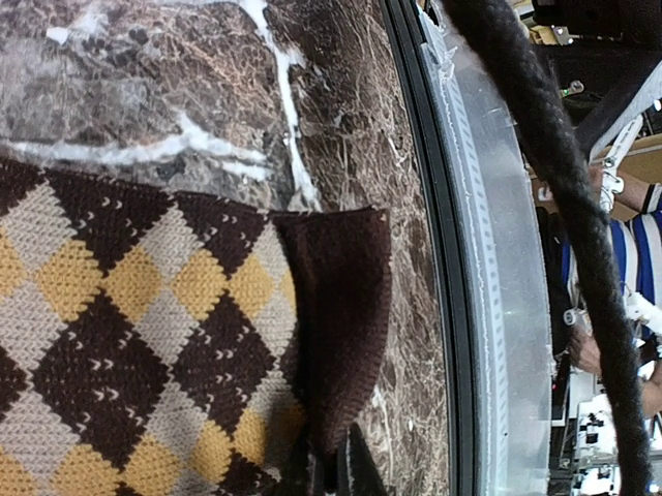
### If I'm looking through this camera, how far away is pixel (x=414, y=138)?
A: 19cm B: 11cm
A

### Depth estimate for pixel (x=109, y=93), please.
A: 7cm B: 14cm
A

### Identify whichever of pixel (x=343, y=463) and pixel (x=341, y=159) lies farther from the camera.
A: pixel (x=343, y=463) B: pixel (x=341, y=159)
B

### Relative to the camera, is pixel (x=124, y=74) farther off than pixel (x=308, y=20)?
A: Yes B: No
B

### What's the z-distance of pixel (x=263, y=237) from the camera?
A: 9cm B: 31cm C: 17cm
A

